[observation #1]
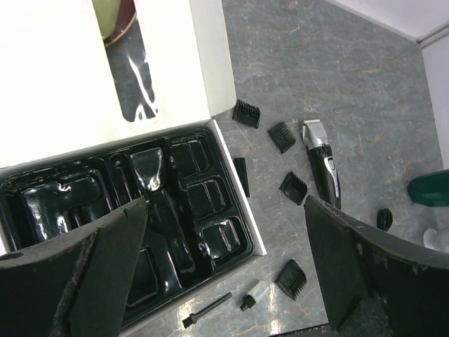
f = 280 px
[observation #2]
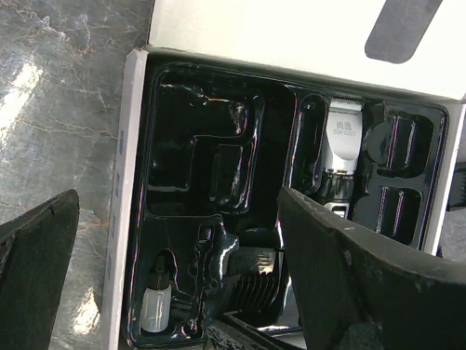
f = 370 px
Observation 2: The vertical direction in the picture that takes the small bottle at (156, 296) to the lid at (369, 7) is up.
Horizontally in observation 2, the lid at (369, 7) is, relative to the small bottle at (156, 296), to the right.
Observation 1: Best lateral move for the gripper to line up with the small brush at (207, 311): left.
